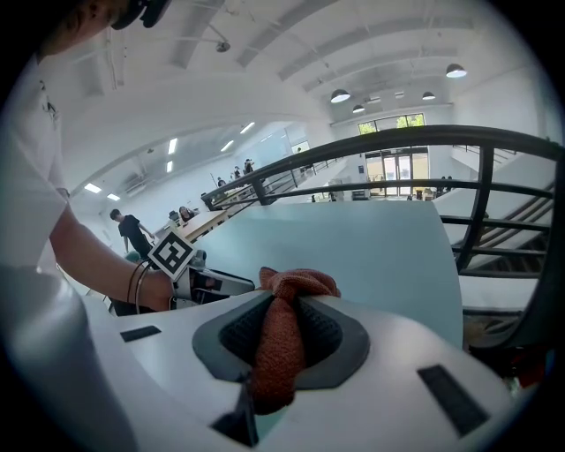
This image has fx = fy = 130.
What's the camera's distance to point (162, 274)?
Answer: 6.7 inches
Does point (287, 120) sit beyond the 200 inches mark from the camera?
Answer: No
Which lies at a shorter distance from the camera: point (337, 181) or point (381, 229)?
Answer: Point (381, 229)
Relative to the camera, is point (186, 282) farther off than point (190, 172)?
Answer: No
